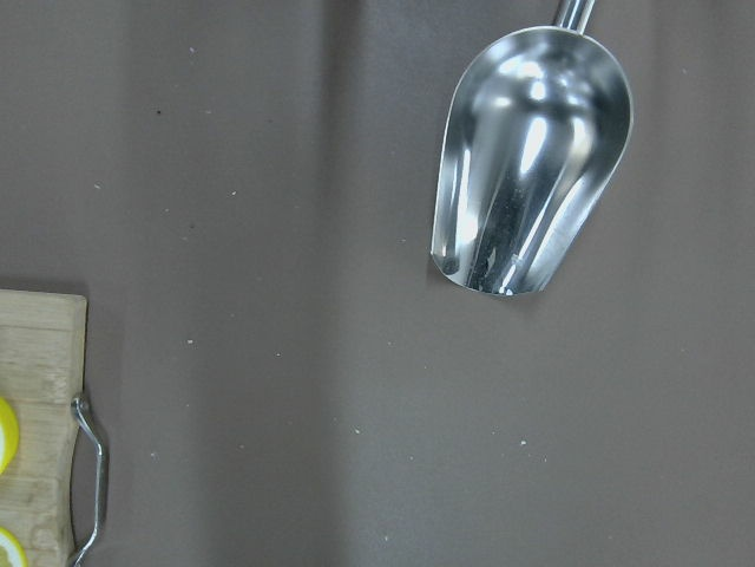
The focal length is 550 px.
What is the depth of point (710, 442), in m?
0.33
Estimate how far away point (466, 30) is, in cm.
33.2
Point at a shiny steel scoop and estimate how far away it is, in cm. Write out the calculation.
Pixel: (531, 164)
Edge pixels: (445, 125), (617, 165)
Size in the image = √((617 - 445)² + (165 - 125)²) = 177 px
Real size ≈ 9.6 cm
Depth = focal length × real size / size in the image = 550 × 9.6 / 177 = 29.8 cm
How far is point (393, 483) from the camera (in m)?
0.34
